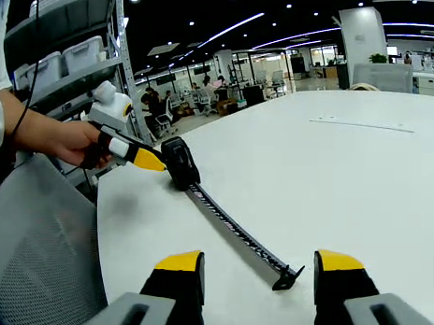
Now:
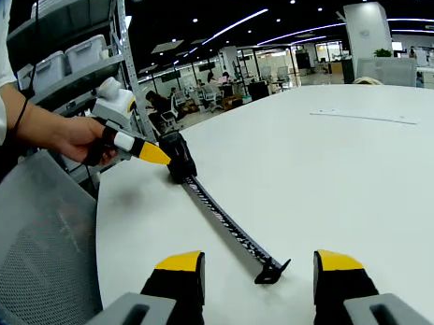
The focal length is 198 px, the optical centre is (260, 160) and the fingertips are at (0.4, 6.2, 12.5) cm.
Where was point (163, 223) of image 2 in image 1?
[168, 230]
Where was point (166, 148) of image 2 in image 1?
[169, 154]
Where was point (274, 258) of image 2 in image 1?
[289, 266]
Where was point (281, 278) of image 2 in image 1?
[295, 284]
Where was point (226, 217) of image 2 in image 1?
[236, 225]
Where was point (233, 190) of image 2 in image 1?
[239, 197]
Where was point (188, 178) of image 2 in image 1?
[192, 186]
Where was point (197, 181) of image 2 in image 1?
[202, 189]
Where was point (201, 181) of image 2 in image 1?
[206, 189]
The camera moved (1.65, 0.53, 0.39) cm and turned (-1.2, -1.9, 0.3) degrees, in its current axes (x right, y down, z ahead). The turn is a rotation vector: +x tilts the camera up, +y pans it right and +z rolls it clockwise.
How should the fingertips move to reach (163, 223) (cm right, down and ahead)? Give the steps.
In image 1: (168, 230)
Lens distortion: too large to triangulate
Depth by eye ≈ 23.3 cm
Right of the camera ≈ -13.0 cm
Down from the camera ≈ 8.5 cm
Offset = (right, down, depth) − fingertips = (-13.0, 8.5, 23.3) − (0.4, 6.2, 12.5) = (-13.4, 2.3, 10.8) cm
Between the fingers? no
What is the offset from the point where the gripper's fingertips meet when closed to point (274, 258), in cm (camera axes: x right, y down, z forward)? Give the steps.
In image 1: (289, 266)
Lens distortion: too large to triangulate
Depth by eye ≈ 15.8 cm
Right of the camera ≈ 1.3 cm
Down from the camera ≈ 8.6 cm
Offset = (right, down, depth) − fingertips = (1.3, 8.6, 15.8) − (0.4, 6.2, 12.5) = (0.9, 2.4, 3.3) cm
Between the fingers? no
